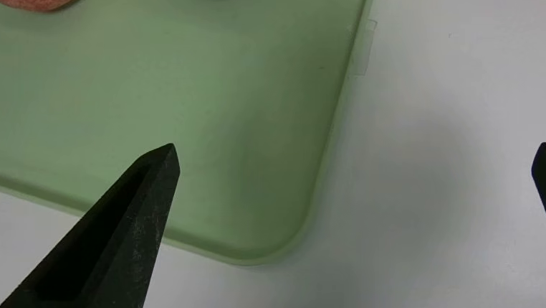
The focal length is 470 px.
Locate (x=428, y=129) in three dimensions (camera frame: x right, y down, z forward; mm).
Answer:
(77, -12, 226)

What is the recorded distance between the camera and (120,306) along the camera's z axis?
8.4 centimetres

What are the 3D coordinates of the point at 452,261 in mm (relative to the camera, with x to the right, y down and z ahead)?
(85, 51, 210)

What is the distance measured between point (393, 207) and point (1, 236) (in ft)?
0.737

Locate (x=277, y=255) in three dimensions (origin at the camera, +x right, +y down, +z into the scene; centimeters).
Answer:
(0.3, 5.1, 23.2)

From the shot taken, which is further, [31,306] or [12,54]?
[12,54]

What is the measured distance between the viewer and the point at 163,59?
0.272 m

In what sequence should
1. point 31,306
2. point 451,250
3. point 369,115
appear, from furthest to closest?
1. point 369,115
2. point 451,250
3. point 31,306

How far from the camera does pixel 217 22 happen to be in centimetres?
26.8

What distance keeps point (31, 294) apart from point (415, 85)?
20.1 cm

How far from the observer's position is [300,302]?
226 millimetres

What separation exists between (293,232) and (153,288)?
0.266 ft

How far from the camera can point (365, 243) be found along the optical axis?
0.731 feet

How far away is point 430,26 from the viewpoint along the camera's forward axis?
23.7 cm

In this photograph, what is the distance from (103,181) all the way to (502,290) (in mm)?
215

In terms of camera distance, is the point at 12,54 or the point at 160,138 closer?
the point at 160,138

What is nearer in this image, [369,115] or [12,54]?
[369,115]

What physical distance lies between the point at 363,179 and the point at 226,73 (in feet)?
0.312

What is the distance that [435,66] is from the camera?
9.13 inches

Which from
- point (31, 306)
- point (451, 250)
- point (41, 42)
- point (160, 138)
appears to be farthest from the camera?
point (41, 42)

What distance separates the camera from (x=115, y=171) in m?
0.266

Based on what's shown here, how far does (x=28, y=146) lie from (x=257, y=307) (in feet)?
0.547

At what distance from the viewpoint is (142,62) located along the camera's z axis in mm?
276
